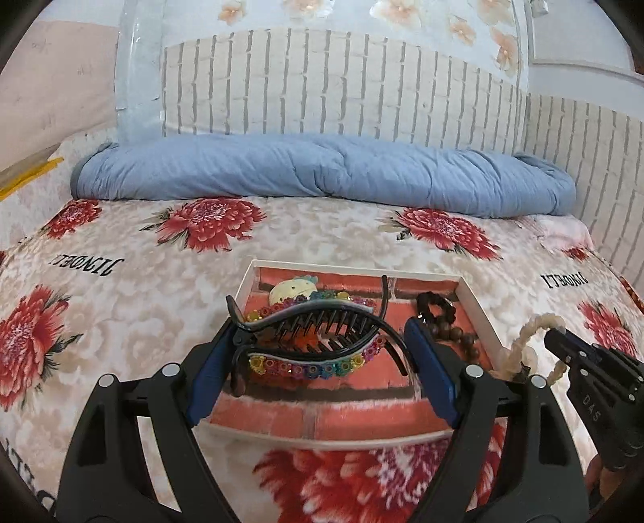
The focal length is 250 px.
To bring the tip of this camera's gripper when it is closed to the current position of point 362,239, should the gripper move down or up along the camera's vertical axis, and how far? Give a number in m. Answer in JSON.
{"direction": "up", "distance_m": 0.068}

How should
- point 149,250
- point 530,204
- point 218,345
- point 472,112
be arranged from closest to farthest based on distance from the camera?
point 218,345 < point 149,250 < point 530,204 < point 472,112

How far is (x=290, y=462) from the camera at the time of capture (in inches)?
6.17

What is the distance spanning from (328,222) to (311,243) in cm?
10.6

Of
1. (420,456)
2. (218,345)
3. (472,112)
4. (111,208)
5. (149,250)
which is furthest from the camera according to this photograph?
(472,112)

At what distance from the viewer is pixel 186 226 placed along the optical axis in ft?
1.582

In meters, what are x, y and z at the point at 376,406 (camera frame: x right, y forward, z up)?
(0.054, 0.211, -0.149)

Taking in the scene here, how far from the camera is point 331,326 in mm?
107

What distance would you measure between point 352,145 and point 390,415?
2.343ft

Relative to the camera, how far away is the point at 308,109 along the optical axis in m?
0.904

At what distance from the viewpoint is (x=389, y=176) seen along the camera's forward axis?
64.4cm

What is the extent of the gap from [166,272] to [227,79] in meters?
0.899

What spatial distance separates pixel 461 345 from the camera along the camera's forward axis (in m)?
0.272

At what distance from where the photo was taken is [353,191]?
651 millimetres

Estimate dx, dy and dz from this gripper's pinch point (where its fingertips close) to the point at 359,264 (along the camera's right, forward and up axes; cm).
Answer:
(6.3, 28.5, 2.1)

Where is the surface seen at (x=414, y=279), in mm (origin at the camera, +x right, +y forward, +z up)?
(142, 363, -35)

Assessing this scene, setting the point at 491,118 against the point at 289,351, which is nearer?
the point at 289,351

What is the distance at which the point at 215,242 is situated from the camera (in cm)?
44.8

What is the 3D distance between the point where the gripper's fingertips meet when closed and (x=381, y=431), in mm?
153

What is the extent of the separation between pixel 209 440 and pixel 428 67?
4.290 ft

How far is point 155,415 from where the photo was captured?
46 mm

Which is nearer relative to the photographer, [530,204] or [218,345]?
[218,345]

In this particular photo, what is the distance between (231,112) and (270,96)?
0.179 m

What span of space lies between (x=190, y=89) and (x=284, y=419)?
1.193 meters

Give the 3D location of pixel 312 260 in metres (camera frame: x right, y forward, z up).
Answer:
(-0.016, 0.419, -0.006)

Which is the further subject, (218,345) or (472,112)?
(472,112)

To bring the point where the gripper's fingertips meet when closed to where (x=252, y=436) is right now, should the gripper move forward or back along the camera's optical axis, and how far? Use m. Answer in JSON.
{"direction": "forward", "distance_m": 0.021}
